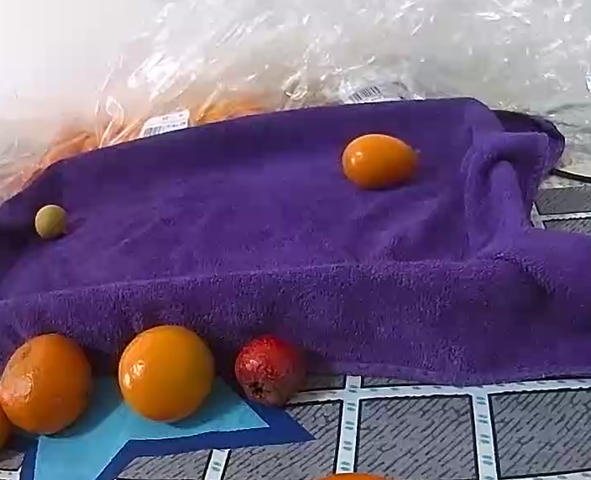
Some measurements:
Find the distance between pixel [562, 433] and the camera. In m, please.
Roughly 0.13 meters.
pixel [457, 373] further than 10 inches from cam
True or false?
False.
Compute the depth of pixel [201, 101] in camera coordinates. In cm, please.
Roughly 43 centimeters.
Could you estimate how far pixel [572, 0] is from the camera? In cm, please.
Roughly 32 centimeters.
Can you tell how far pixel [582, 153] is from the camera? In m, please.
Roughly 0.31 meters.
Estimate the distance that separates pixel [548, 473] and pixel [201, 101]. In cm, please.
Roughly 39 centimeters.
